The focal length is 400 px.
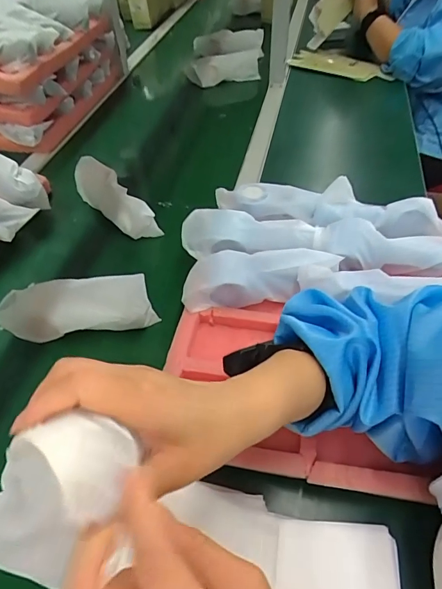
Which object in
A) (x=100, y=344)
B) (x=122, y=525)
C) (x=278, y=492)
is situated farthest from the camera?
(x=100, y=344)

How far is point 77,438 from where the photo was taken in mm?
207

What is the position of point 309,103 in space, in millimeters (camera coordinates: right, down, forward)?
(234, -508, 1064)

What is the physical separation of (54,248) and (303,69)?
85.2cm

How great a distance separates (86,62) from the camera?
89.7 cm

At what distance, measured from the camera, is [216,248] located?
541mm

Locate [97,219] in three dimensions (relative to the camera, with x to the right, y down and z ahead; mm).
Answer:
(-225, -137, 726)

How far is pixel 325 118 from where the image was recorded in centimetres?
109.0

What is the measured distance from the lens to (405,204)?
1.873 feet

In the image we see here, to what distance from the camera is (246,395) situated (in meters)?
0.283

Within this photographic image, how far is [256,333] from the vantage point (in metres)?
0.507

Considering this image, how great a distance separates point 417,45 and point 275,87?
37.8 cm

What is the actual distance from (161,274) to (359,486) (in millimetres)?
532

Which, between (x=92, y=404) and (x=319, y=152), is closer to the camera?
(x=92, y=404)

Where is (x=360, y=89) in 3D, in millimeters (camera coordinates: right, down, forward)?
(384, -565, 1102)

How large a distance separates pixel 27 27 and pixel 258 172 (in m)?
0.605

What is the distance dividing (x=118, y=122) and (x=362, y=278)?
3.001 feet

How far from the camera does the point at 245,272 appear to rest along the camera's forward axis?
0.499 m

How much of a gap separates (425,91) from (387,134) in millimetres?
139

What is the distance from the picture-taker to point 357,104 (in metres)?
1.111

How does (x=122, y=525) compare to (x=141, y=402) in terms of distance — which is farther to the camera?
(x=141, y=402)

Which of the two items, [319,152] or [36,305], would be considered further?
[319,152]

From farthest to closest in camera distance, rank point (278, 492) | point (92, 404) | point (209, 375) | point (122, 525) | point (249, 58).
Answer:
point (249, 58) → point (209, 375) → point (278, 492) → point (92, 404) → point (122, 525)
